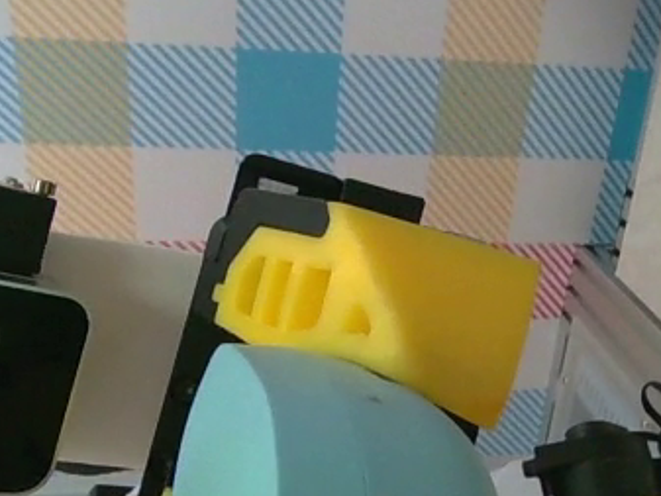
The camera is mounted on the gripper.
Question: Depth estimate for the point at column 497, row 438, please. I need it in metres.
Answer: approximately 0.833 m

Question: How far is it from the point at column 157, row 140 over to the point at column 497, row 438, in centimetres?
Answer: approximately 47.5 cm

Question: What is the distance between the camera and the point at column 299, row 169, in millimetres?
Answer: approximately 177 mm

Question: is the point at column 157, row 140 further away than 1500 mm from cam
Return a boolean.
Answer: false

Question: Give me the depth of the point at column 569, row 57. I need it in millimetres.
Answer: approximately 678 mm

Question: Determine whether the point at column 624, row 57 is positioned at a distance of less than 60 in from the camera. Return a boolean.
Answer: true

